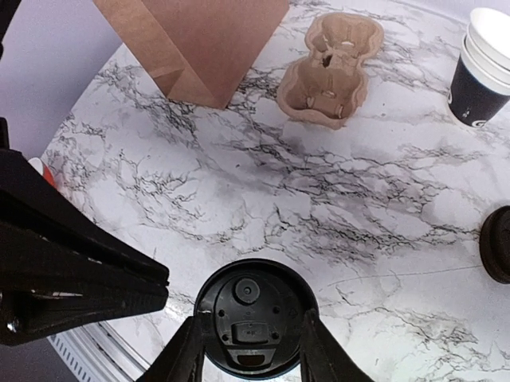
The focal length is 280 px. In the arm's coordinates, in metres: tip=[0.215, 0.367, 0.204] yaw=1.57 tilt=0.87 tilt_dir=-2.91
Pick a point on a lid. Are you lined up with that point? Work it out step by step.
Lid: pixel (257, 300)
Where the gripper would land if lowered straight down: (281, 313)
Gap right in the picture ≈ -0.015 m
Gap up in the picture ≈ 0.009 m
Picture right, in the arm's axes = (cos(yaw), sin(yaw)) = (cos(1.57), sin(1.57)) = (0.001, 1.000)
Picture up, in the arm's axes = (-sin(yaw), cos(yaw)) = (-1.000, 0.001)
Move = gap right · picture right + gap up · picture up = -0.015 · (0.001, 1.000) + 0.009 · (-1.000, 0.001) = (-0.009, -0.015) m
Goal = tip + move = (0.215, 0.367) + (-0.009, -0.015) = (0.206, 0.352) m
Length of the move = √((-0.009)² + (-0.015)²) = 0.017 m
Lined up (within 0.02 m)? 0.017 < 0.02, so yes
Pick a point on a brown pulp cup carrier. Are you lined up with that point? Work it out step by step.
Brown pulp cup carrier: pixel (323, 89)
Where the gripper would land if lowered straight down: (281, 313)
Gap right in the picture ≈ 0.056 m
Gap up in the picture ≈ 0.264 m
Picture right, in the arm's axes = (cos(yaw), sin(yaw)) = (cos(1.57), sin(1.57)) = (0.001, 1.000)
Picture up, in the arm's axes = (-sin(yaw), cos(yaw)) = (-1.000, 0.001)
Move = gap right · picture right + gap up · picture up = 0.056 · (0.001, 1.000) + 0.264 · (-1.000, 0.001) = (-0.264, 0.056) m
Goal = tip + move = (0.215, 0.367) + (-0.264, 0.056) = (-0.049, 0.423) m
Length of the move = √((-0.264)² + 0.056²) = 0.270 m
Lined up (within 0.02 m)? 0.270 ≥ 0.02, so no
